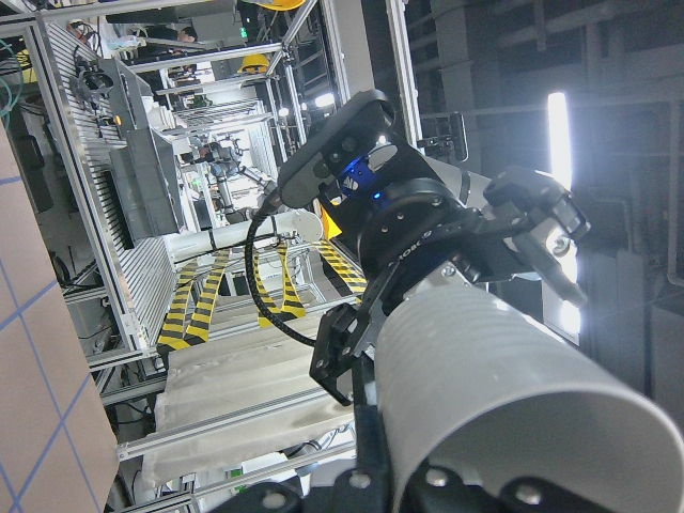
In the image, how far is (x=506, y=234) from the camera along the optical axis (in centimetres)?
22.7

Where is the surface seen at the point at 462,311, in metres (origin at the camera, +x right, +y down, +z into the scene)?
(0.037, 0.017, 0.156)

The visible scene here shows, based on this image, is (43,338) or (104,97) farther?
(104,97)

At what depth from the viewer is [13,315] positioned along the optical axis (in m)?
0.908

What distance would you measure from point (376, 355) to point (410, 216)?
5.03 inches

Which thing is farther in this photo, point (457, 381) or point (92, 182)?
point (92, 182)

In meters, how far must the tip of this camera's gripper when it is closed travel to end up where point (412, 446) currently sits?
0.046

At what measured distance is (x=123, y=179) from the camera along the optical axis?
1.840m

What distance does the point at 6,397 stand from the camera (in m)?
0.818

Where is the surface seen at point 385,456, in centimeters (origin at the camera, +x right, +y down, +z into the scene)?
(1.0, 5.1, 12.8)

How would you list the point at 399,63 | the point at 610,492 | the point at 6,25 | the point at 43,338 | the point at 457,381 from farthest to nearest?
1. the point at 6,25
2. the point at 399,63
3. the point at 43,338
4. the point at 610,492
5. the point at 457,381

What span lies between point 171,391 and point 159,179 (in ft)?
4.835

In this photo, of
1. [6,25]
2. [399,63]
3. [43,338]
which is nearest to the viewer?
[43,338]

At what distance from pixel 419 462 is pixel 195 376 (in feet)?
10.003

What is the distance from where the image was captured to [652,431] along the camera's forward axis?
13.1 cm

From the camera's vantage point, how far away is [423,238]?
268 millimetres

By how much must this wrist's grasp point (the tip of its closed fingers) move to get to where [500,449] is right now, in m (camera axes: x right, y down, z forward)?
(0.041, 0.008, 0.010)

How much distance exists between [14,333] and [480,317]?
3.254ft

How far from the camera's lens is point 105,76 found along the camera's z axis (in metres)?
1.911

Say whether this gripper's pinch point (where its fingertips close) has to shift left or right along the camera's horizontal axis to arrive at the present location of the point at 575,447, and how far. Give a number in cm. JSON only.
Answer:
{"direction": "right", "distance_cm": 5.9}

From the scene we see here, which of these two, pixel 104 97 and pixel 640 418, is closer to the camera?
pixel 640 418

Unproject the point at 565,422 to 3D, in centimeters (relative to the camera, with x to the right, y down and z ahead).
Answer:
(6.9, 5.1, 15.5)

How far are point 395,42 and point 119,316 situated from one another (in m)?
1.316

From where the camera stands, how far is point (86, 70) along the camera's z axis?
1.833 m

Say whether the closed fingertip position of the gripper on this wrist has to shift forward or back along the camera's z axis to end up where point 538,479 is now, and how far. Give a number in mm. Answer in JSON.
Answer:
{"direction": "back", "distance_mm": 52}

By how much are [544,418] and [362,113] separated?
7.56 inches

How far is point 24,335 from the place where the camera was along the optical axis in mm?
932
